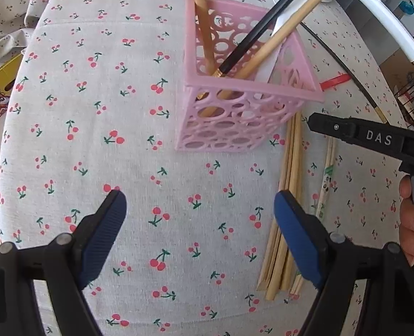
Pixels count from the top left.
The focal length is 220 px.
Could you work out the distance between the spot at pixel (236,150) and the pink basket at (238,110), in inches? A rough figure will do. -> ~3 in.
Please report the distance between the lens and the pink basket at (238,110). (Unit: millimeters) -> ~122 mm.
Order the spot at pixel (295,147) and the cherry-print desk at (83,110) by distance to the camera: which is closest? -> The cherry-print desk at (83,110).
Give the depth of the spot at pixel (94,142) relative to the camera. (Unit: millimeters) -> ~167 mm.
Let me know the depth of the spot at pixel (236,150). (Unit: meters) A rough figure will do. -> ~0.19 m.
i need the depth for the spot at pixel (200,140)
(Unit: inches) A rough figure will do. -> ~6 in.
